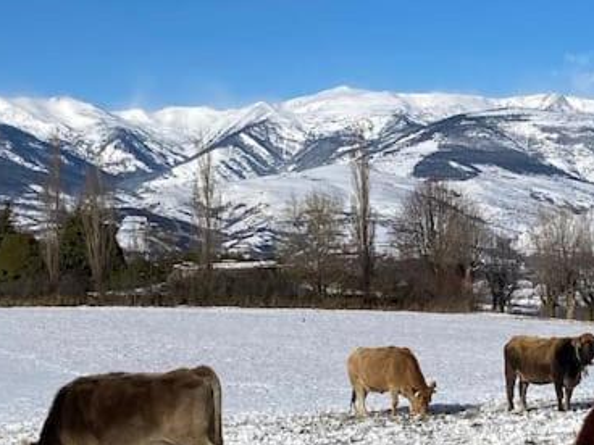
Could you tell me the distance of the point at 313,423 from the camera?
2543 cm

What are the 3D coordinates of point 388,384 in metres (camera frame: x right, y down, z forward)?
(2.38, 4.24, 26.30)

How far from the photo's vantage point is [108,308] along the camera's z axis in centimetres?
7540

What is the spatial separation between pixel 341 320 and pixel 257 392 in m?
32.3

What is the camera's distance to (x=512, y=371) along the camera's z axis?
26879mm

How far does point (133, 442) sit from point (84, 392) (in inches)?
42.2

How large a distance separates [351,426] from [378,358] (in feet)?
9.30

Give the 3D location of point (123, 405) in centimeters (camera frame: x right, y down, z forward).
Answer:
(-241, 261, 1476)

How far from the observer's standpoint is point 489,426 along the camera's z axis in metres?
22.0

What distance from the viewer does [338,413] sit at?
28798 mm

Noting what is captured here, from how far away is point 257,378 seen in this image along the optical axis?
43.2m

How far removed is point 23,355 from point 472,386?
24.9 m

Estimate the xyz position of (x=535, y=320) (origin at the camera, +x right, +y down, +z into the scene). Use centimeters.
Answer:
(1847, 762, 7749)

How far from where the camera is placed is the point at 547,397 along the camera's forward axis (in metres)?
30.8

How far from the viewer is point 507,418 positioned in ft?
77.2

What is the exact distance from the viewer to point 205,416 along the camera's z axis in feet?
47.5
